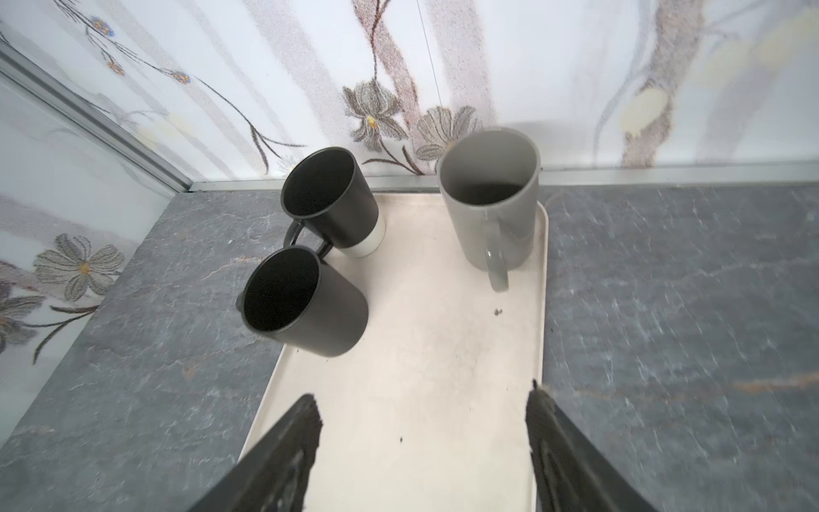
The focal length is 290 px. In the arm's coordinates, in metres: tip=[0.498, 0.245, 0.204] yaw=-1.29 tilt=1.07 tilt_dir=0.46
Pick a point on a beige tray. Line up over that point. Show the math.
Beige tray: pixel (421, 354)
Where the gripper would land: (487, 430)
Gap right in the image ≈ -0.057 m
Gap up in the image ≈ 0.062 m
Image right, in the arm's axes = (cos(yaw), sin(yaw)) = (cos(-1.29), sin(-1.29)) = (0.277, -0.961)
Image up, in the arm's axes = (-sin(yaw), cos(yaw)) = (0.961, 0.277)
Move = gap right × image right + gap up × image up = -0.057 × (0.277, -0.961) + 0.062 × (0.961, 0.277) = (0.044, 0.072) m
New position = tip + move = (0.498, 0.245) + (0.044, 0.072) = (0.542, 0.317) m
Length of the move = √(0.044² + 0.072²) = 0.084 m
Lined up before the move (within 0.02 m)? 0.084 ≥ 0.02, so no
